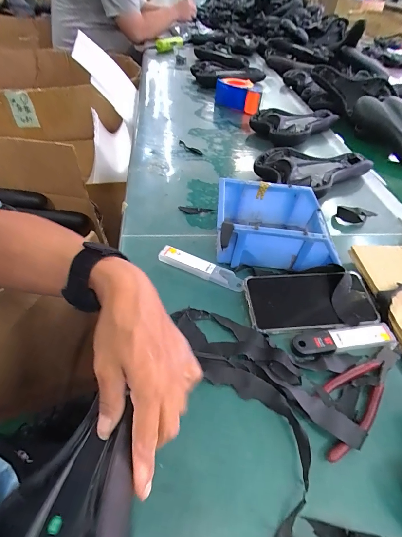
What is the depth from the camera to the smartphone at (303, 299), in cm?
37.4
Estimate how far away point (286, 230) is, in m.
0.39
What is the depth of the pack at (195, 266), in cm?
40.8
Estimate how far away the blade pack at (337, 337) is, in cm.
34.7
